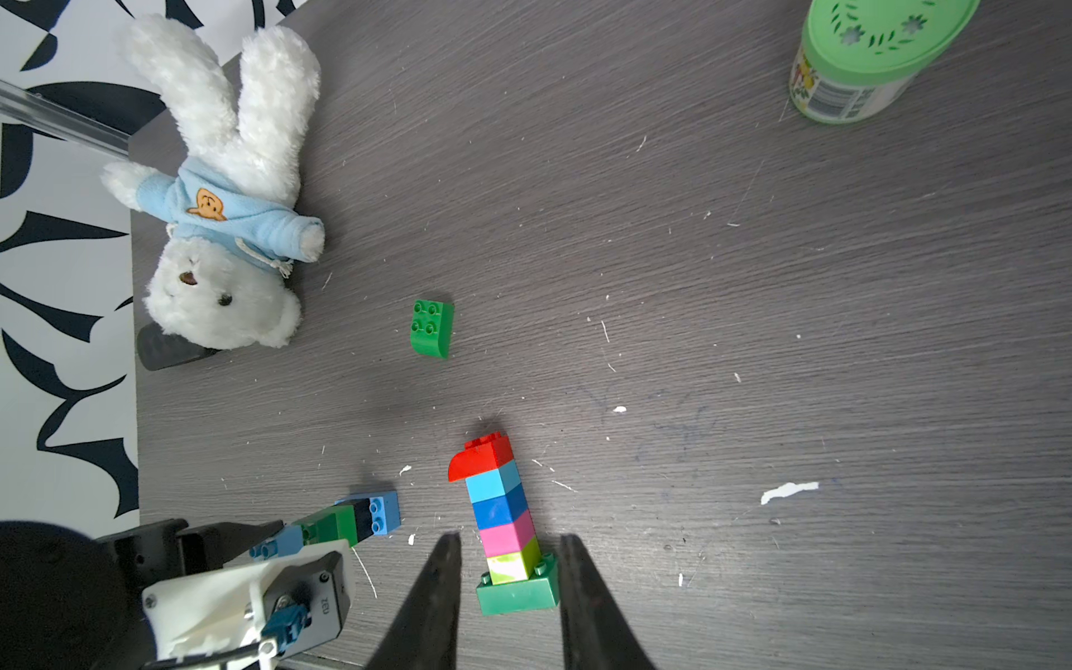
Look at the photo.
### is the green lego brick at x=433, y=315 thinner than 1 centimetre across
No.

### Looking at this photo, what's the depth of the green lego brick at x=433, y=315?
Approx. 33.6 centimetres.

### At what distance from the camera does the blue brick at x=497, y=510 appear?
Approx. 28.8 centimetres.

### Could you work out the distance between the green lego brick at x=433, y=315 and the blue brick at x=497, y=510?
Approx. 16.2 centimetres.

